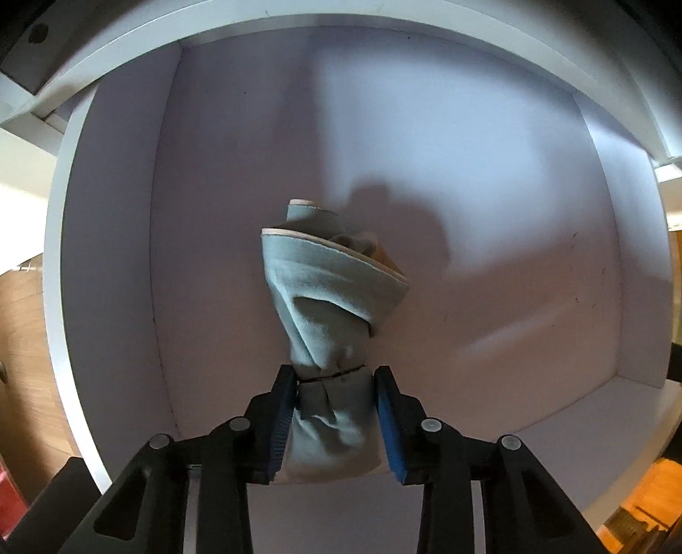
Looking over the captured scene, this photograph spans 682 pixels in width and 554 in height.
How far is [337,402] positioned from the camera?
0.307 ft

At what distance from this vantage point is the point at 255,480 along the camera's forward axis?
5.1cm

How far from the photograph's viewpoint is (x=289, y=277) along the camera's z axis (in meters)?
0.095

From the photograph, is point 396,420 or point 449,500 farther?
point 396,420

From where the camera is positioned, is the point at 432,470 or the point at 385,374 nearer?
the point at 432,470

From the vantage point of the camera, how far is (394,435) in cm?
6.7

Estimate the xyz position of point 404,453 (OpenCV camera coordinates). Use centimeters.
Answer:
(1.7, 4.6, 5.9)

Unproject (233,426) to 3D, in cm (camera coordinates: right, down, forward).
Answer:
(-3.0, 4.2, 6.3)

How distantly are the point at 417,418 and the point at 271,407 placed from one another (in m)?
0.046

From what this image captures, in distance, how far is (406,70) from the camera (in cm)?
16.2

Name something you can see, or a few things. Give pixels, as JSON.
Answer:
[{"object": "white drawer", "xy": [111, 257]}]

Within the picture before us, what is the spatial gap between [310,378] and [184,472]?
0.059m

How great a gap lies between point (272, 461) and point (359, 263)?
70 millimetres

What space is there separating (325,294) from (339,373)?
3.1 cm

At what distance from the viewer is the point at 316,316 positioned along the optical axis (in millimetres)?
96

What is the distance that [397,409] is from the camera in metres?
0.078

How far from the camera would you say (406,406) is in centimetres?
8.0
